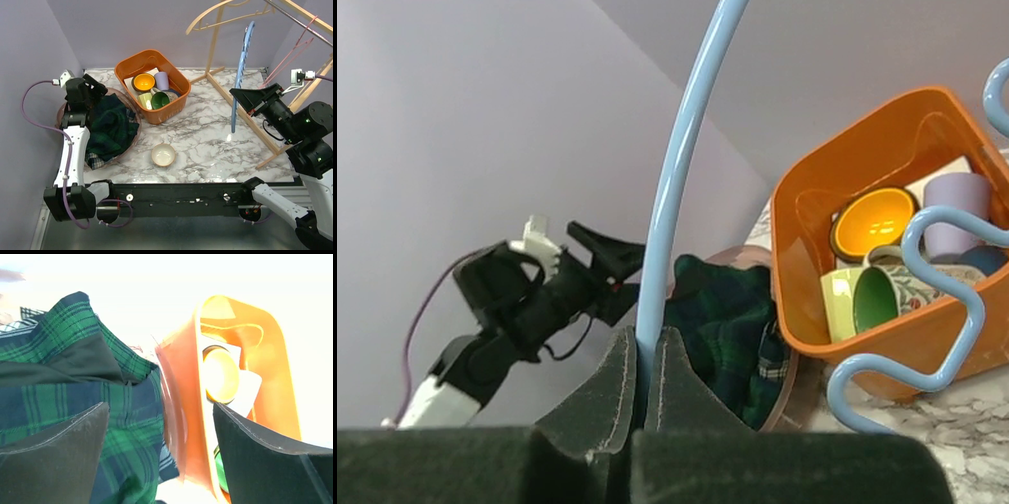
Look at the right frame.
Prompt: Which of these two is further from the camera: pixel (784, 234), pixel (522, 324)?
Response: pixel (784, 234)

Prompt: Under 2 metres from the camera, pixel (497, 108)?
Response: Yep.

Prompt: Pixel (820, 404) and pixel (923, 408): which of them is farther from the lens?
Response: pixel (820, 404)

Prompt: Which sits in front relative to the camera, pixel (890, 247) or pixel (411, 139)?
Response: pixel (890, 247)

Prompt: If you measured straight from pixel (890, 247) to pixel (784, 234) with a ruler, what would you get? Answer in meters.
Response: 0.161

